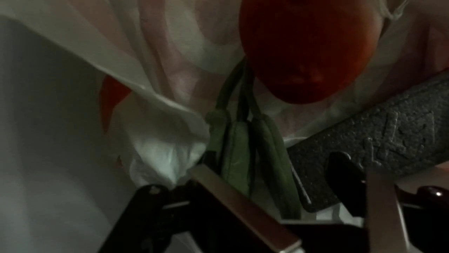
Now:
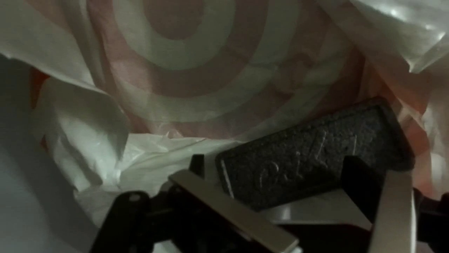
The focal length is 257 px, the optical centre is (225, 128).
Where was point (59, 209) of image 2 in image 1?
hidden
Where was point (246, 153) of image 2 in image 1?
[312, 147]
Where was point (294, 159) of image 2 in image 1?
[367, 145]
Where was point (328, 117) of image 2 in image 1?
[398, 98]
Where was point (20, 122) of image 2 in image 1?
[84, 147]
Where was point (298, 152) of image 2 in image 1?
[370, 138]
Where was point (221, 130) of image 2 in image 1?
[279, 128]
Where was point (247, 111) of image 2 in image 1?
[304, 105]
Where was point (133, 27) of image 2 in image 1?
[187, 39]
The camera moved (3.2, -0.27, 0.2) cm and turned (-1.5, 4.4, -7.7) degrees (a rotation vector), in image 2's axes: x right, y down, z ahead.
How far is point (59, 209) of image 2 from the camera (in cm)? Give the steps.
In image 1: hidden, so can't triangulate
Depth by eye ≈ 28.7 cm
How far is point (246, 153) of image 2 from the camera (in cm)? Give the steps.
In image 1: (312, 147)
Lens distortion: small
With the camera's turn undone = (312, 147) rotated by (1.5, -4.4, 7.7) degrees = (288, 150)
Parallax in x = 288 − 246 = 42 px
Pixels from centre = 288 − 225 = 63 px
Depth = (focal length × move right − pixels from centre × move ahead) / parallax = (257 × 3.2 − 63 × 0.2) / 42 = (822.4 − 12.6) / 42 = 809.8 / 42 = 19.3 cm
